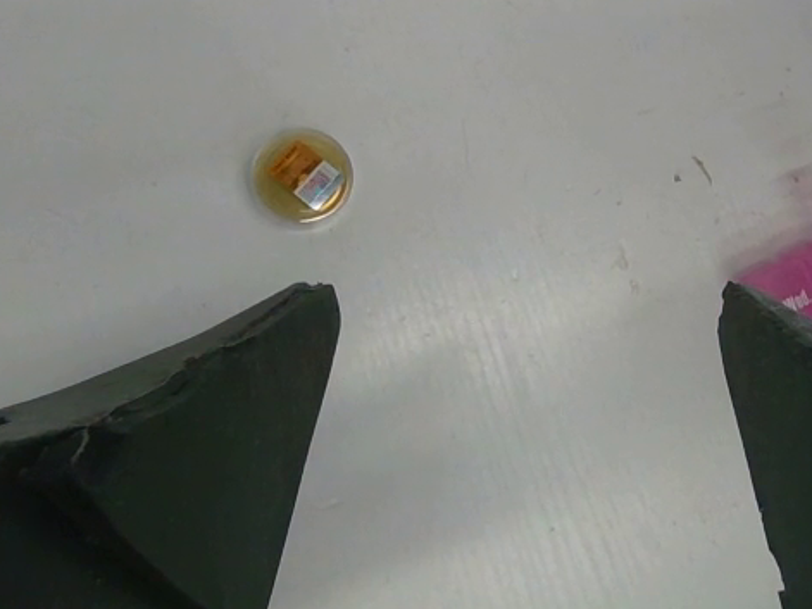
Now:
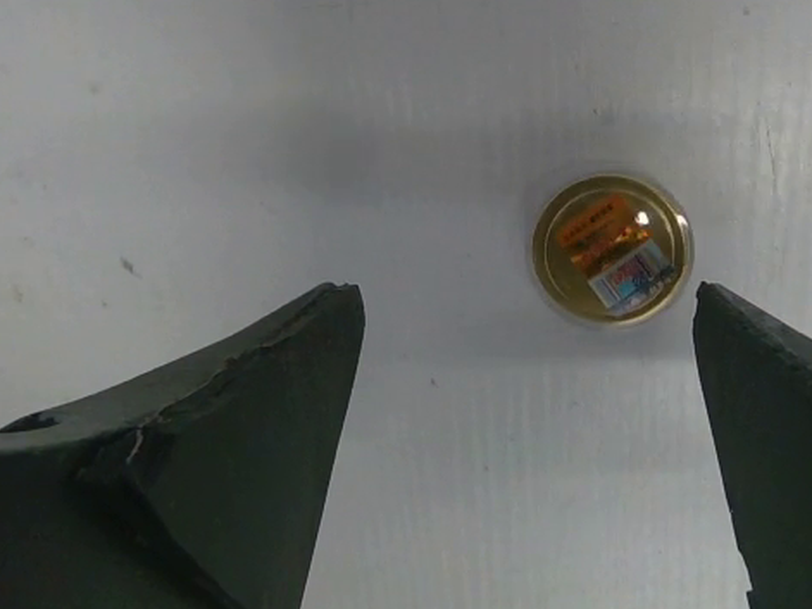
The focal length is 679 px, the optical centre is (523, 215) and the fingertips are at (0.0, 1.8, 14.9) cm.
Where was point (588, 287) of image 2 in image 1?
[295, 196]
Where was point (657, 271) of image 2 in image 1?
[333, 178]
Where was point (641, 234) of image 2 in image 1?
[318, 158]
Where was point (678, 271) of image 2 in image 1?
[346, 176]
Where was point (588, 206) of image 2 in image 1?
[283, 150]
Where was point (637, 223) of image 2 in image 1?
[315, 153]
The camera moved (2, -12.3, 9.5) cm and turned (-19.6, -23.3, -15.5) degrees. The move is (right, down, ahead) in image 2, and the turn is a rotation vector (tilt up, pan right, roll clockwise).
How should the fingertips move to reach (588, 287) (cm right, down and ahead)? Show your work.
Match in image 1: (295, 196)
Lens distortion: small
Corrected for the turn = (295, 196) rotated by (19.6, 23.3, 15.5) degrees = (619, -68)
Disparity in y = -68 − 287 = -355 px
Pixels from centre = -68 − 215 = -283 px
Depth = (focal length × move down − pixels from centre × move ahead) / disparity = (679 × (-12.3) − (-283) × 9.5) / (-355) = (-8351.7 − (-2688.5)) / (-355) = -5663.2 / (-355) = 16.0 cm
Right of the camera = (x − centre x) × depth / focal length = (588 − 523) × 16.0 / 679 = 1.5 cm
Down from the camera = (y − centre y) × depth / focal length = (287 − 215) × 16.0 / 679 = 1.7 cm
Offset = (right, down, depth) − fingertips = (1.5, 1.7, 16.0) − (0.0, 1.8, 14.9) = (1.5, -0.1, 1.1) cm
Between the fingers? maybe
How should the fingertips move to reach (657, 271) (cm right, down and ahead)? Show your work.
Match in image 1: (333, 178)
Lens distortion: small
Corrected for the turn = (333, 178) rotated by (19.6, 23.3, 15.5) degrees = (661, -81)
Disparity in y = -81 − 271 = -352 px
Pixels from centre = -81 − 215 = -296 px
Depth = (focal length × move down − pixels from centre × move ahead) / disparity = (679 × (-12.3) − (-296) × 9.5) / (-352) = (-8351.7 − (-2812)) / (-352) = -5539.7 / (-352) = 15.7 cm
Right of the camera = (x − centre x) × depth / focal length = (657 − 523) × 15.7 / 679 = 3.1 cm
Down from the camera = (y − centre y) × depth / focal length = (271 − 215) × 15.7 / 679 = 1.3 cm
Offset = (right, down, depth) − fingertips = (3.1, 1.3, 15.7) − (0.0, 1.8, 14.9) = (3.1, -0.5, 0.8) cm
Between the fingers? maybe
